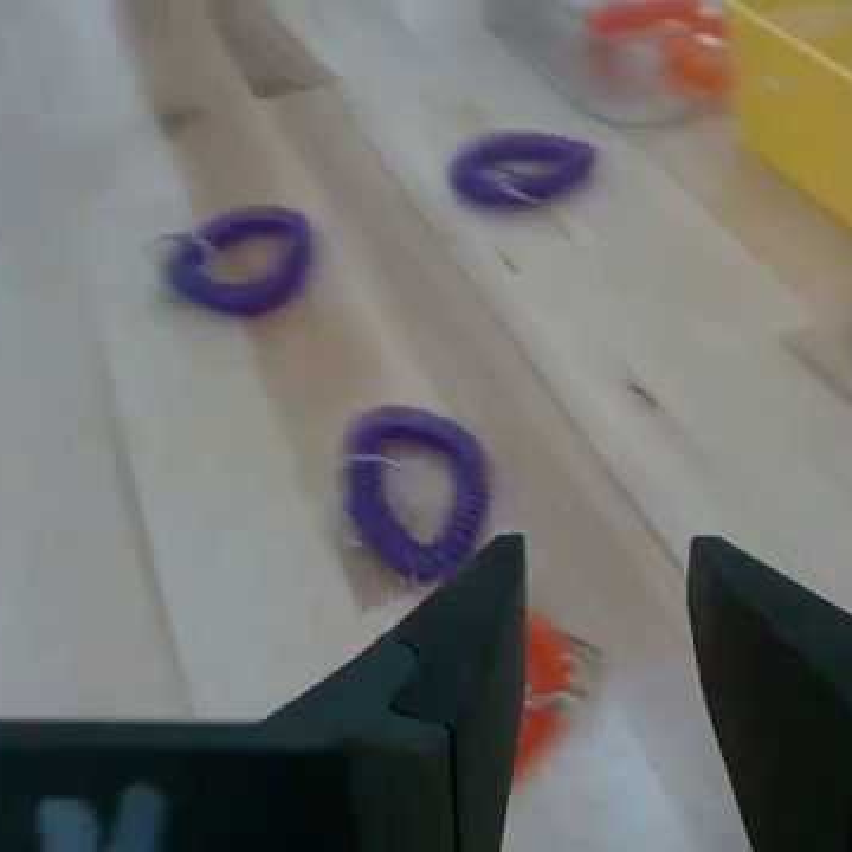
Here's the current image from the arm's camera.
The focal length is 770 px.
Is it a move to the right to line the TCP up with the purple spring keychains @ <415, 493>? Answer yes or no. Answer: no
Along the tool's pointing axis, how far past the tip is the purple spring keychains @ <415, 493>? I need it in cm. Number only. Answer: 9.7
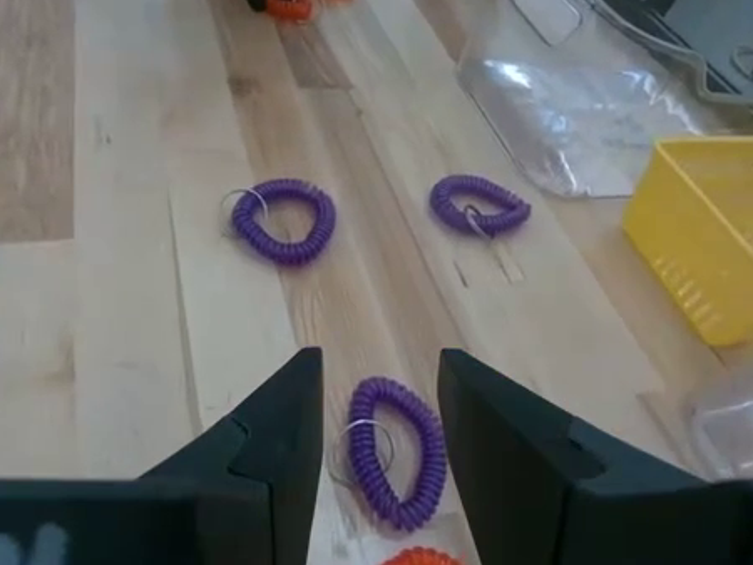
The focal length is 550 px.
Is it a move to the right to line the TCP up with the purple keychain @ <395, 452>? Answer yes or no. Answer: yes
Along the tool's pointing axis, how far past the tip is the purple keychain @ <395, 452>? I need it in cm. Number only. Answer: 7.5
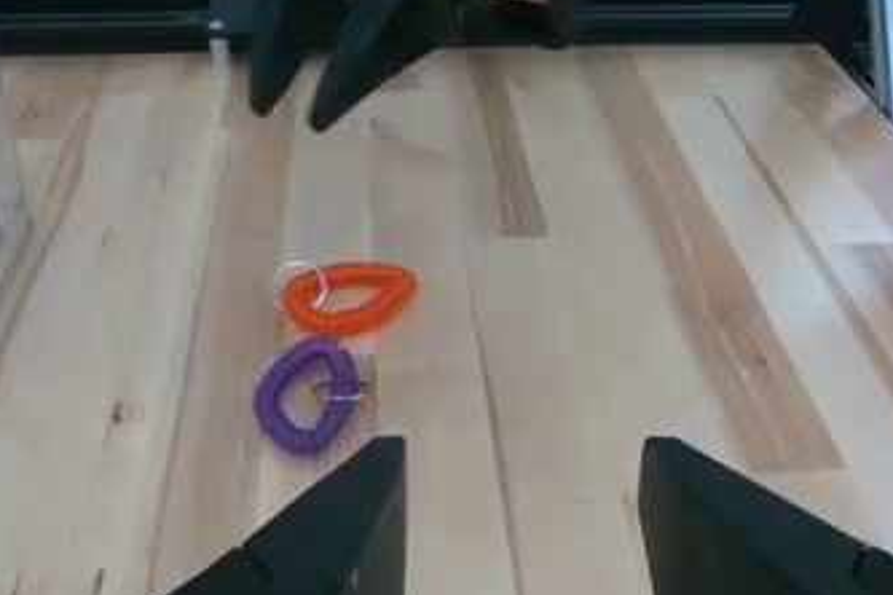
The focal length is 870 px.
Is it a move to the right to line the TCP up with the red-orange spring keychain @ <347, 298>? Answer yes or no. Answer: no
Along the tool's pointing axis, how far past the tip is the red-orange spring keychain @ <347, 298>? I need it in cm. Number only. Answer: 28.3
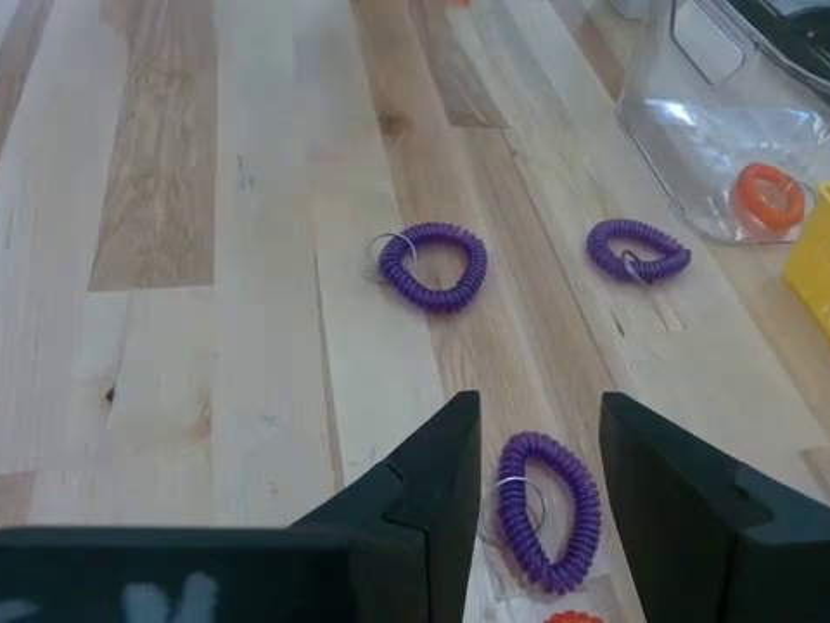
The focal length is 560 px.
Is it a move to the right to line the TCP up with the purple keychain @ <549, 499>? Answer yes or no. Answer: yes
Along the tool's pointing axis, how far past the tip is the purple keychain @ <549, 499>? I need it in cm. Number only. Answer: 7.6
